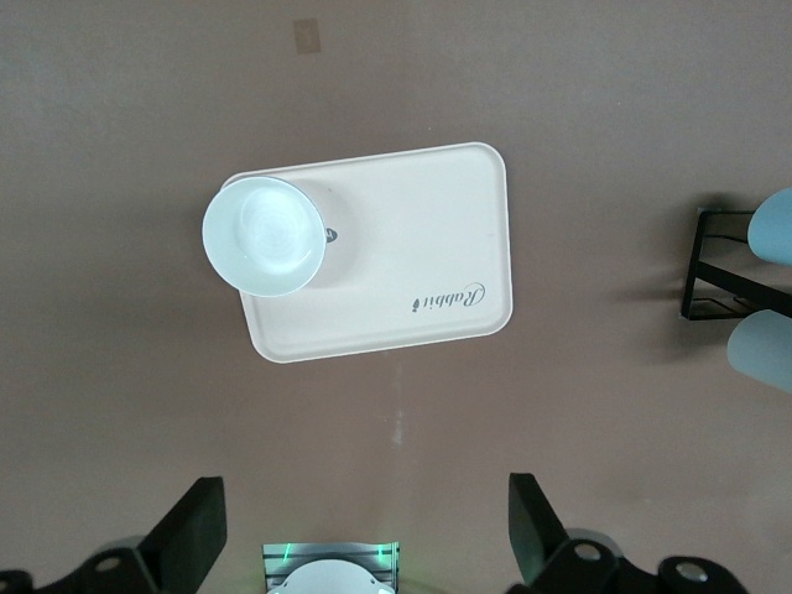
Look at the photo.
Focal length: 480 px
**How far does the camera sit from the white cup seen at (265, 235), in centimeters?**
50.8 centimeters

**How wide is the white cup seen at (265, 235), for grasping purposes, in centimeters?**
12.0 centimeters

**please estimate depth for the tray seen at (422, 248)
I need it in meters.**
0.540 meters

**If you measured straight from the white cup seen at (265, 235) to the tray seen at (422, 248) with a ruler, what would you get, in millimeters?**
171 millimeters

